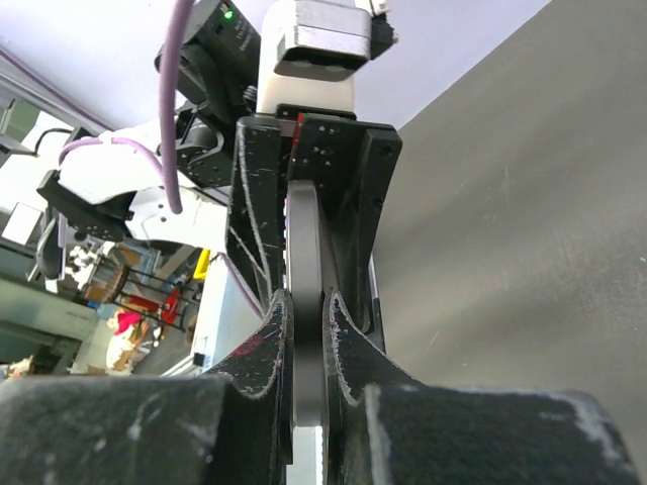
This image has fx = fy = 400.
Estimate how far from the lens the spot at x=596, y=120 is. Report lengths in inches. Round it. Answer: The camera is 16 in from the spot at x=596, y=120.
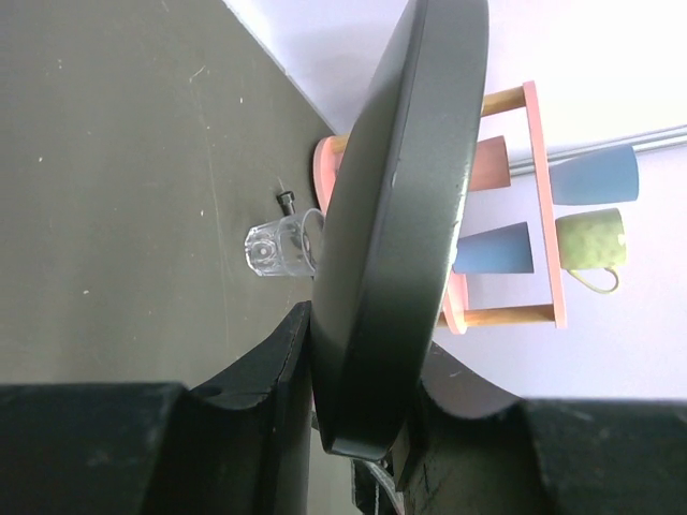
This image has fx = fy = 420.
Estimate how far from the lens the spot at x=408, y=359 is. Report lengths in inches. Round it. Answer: The camera is 3 in from the spot at x=408, y=359.
